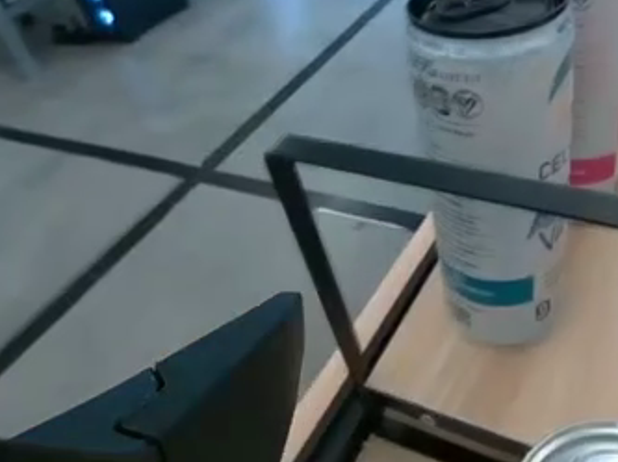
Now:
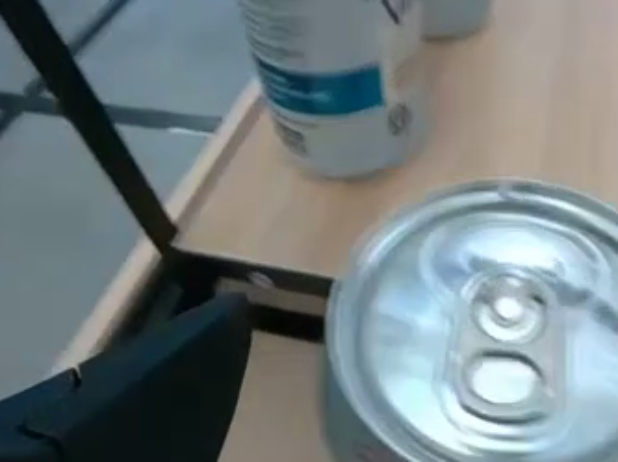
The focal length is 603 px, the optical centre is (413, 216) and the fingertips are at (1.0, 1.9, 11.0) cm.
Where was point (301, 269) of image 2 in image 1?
[459, 417]
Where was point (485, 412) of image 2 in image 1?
out of view
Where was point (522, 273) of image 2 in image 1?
out of view
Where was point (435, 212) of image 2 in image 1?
[574, 437]
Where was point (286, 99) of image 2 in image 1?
[461, 288]
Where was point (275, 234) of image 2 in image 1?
[441, 383]
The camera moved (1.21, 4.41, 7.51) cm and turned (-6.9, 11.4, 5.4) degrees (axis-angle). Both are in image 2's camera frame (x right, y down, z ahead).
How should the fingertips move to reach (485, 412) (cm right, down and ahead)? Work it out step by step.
In image 1: out of view, so can't triangulate
Depth ≈ 9.2 cm
Right of the camera = (x - centre x) · depth / focal length = (485 - 413) · 9.2 / 603 = 1.1 cm
Down from the camera = (y - centre y) · depth / focal length = (412 - 216) · 9.2 / 603 = 3.0 cm
From the fingertips = (right, down, depth) - fingertips = (1.1, 3.0, 9.2) - (1.0, 1.9, 11.0) = (0.1, 1.1, -1.8) cm
Between the fingers? yes
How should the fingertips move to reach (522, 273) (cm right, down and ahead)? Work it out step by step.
In image 1: out of view, so can't triangulate
Depth ≈ 10.7 cm
Right of the camera = (x - centre x) · depth / focal length = (522 - 413) · 10.7 / 603 = 1.9 cm
Down from the camera = (y - centre y) · depth / focal length = (273 - 216) · 10.7 / 603 = 1.0 cm
From the fingertips = (right, down, depth) - fingertips = (1.9, 1.0, 10.7) - (1.0, 1.9, 11.0) = (0.9, -0.9, -0.3) cm
Between the fingers? yes
